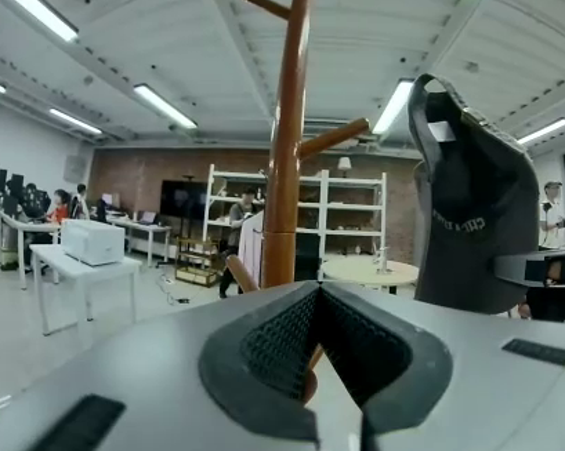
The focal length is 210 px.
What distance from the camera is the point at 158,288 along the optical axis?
2.98 m

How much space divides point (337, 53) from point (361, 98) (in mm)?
902

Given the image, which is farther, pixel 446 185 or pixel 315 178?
pixel 315 178

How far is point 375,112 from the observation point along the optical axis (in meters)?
2.58

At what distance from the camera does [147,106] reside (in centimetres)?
267.2

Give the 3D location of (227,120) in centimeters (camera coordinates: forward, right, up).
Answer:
(342.2, -104.2, 183.6)

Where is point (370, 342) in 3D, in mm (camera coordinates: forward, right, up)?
(76, 33, -48)

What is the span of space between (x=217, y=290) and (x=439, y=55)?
3.99 meters

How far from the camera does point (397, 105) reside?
5.918 feet

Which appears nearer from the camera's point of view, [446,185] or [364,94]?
[446,185]

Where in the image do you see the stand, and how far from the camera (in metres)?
(288,135), 0.193 metres

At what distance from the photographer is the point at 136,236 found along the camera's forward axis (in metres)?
4.20

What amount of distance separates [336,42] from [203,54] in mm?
1416

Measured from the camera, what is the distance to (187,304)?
268.2 cm

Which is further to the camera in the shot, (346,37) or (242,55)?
(242,55)

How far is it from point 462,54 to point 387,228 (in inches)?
110.58

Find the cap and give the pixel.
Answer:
[473,204]

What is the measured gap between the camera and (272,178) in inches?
7.73

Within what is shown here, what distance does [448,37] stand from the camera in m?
0.92
